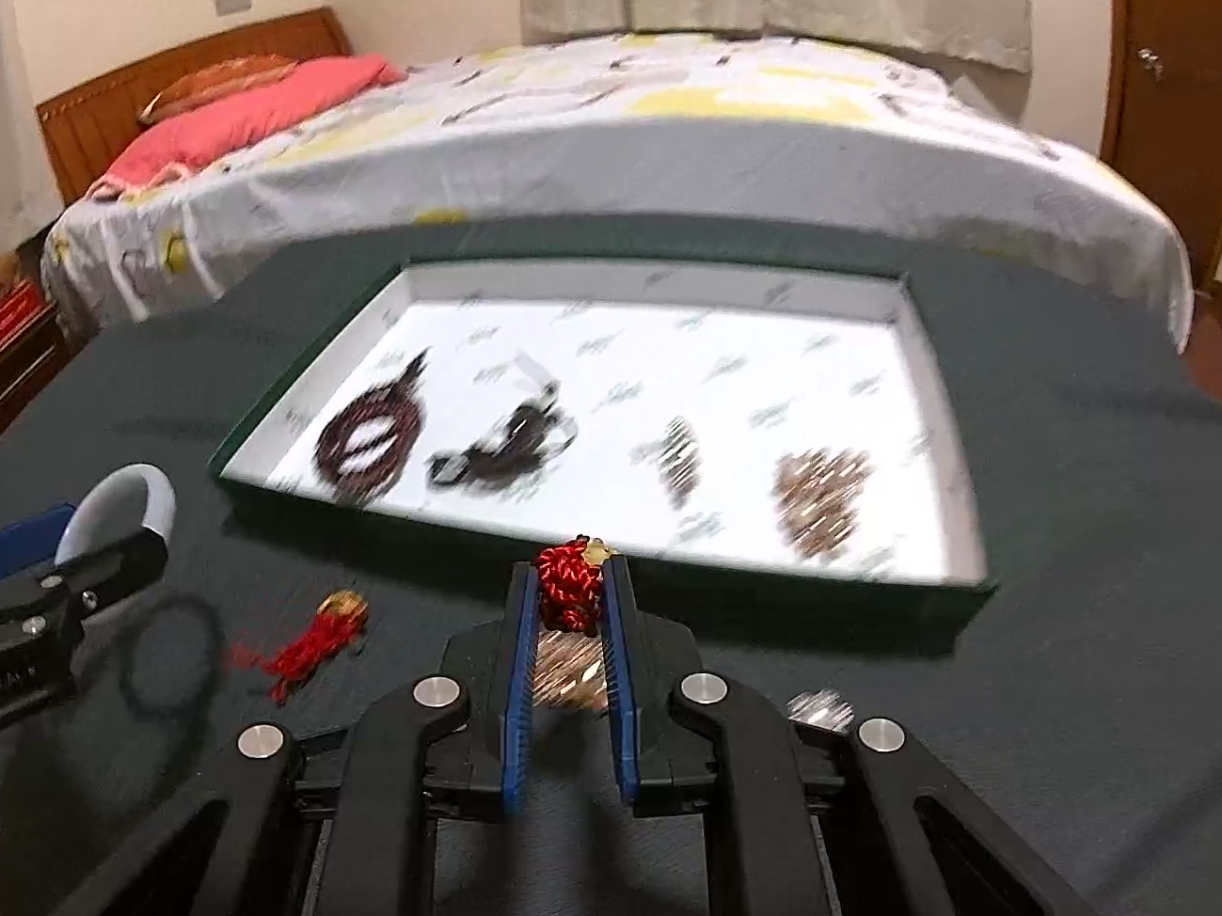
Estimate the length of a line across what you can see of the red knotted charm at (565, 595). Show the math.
Actual size ≈ 2.1 cm
Edge pixels: (559, 630), (575, 539)
Apparent size = √((575 − 559)² + (630 − 539)²) = 92 px
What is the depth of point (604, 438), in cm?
26.6
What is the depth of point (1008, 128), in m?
0.508
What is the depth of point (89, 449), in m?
0.330
